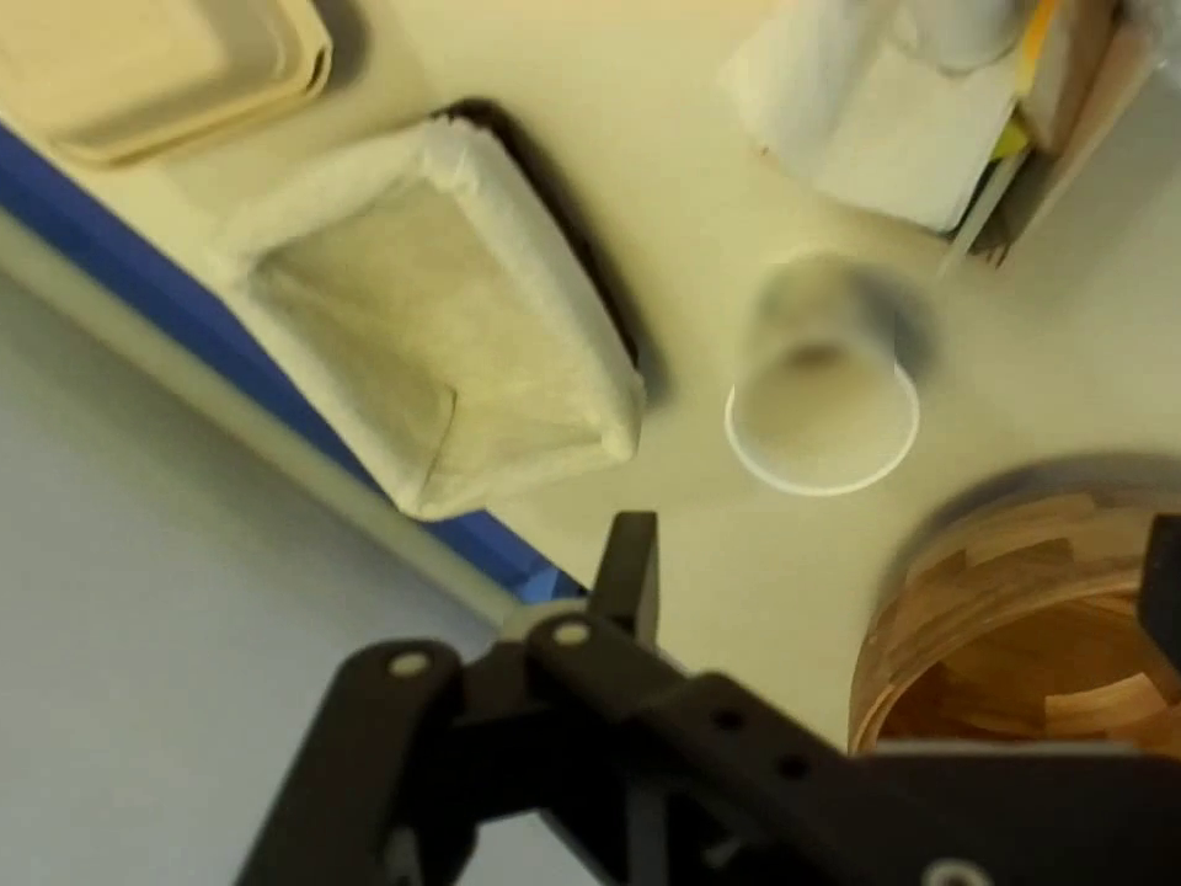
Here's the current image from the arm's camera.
Q: With the gripper fingers opening to 20 cm, is the cloth-lined basket @ x=449, y=332 narrow enough to fit between them?
A: yes
Q: Given that the cloth-lined basket @ x=449, y=332 won't move, must the wooden bowl @ x=978, y=591 go left or right to reach it?
A: left
Q: Against the cup, is the cloth-lined basket @ x=449, y=332 positioned right or left in this shot?
A: left
Q: Using the wooden bowl @ x=978, y=591 as the anchor, which vertical direction in the image is the cup? Answer up or down.
A: up
Q: Taking the cloth-lined basket @ x=449, y=332 as the starting point, is the wooden bowl @ x=978, y=591 up or down in the frame?
A: down
